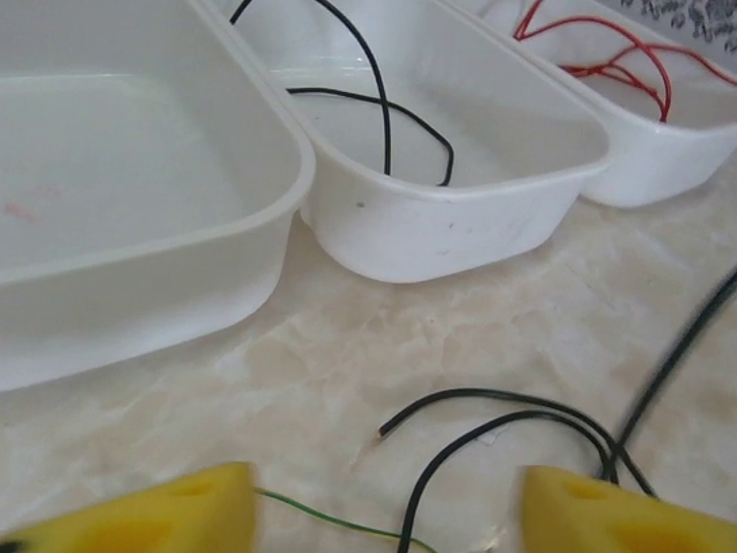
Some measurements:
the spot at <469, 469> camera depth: 8 inches
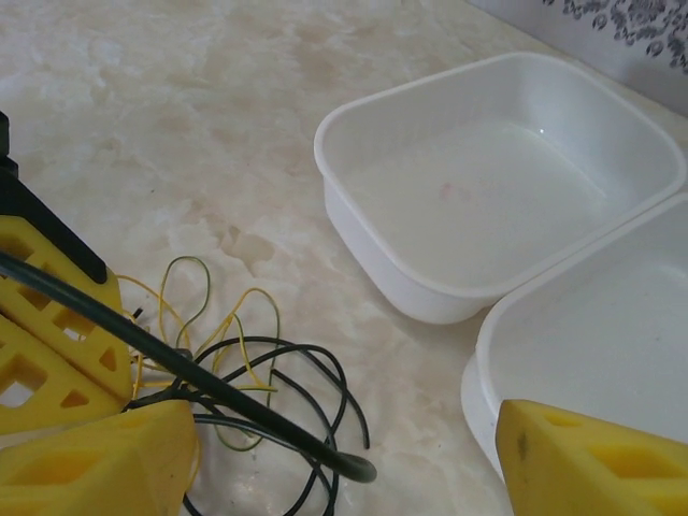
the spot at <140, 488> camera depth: 3 inches
